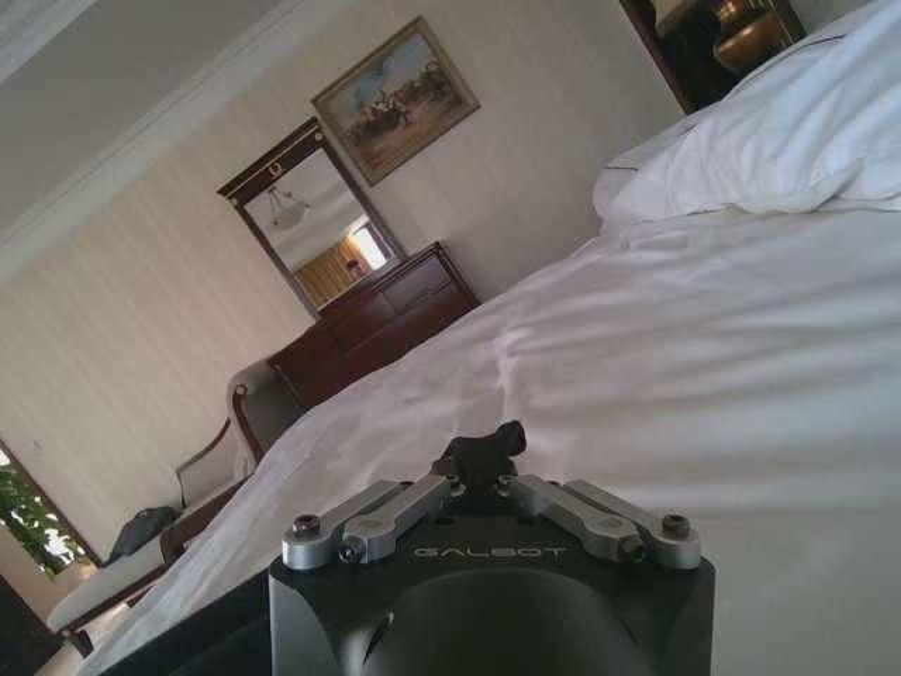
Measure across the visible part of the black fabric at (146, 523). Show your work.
Physical size ≈ 45.4 cm
Opposite edges: (110, 553), (168, 507)
Apparent size = √((168 − 110)² + (553 − 507)²) = 74 px
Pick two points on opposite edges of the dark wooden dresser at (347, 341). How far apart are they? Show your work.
Physical size ≈ 113.4 cm
Opposite edges: (287, 381), (457, 270)
Apparent size = √((457 − 287)² + (381 − 270)²) = 203 px
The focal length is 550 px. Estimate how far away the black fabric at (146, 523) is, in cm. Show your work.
Distance = focal length × physical size ÷ apparent size = 550 × 45.4 ÷ 74 = 337.4 cm
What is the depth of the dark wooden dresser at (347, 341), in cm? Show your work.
Distance = focal length × physical size ÷ apparent size = 550 × 113.4 ÷ 203 = 307.2 cm
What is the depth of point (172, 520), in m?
3.34
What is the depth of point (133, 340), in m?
3.59
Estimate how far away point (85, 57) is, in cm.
252.0
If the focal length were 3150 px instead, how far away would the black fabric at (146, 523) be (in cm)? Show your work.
Distance = focal length × physical size ÷ apparent size = 3150 × 45.4 ÷ 74 = 1932.6 cm
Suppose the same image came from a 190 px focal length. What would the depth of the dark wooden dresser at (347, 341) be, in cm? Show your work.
Distance = focal length × physical size ÷ apparent size = 190 × 113.4 ÷ 203 = 106.1 cm
